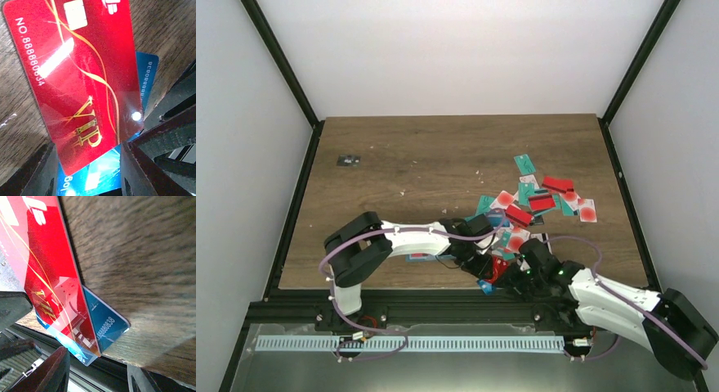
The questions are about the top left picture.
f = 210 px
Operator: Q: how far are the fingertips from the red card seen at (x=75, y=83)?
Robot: 3.4 cm
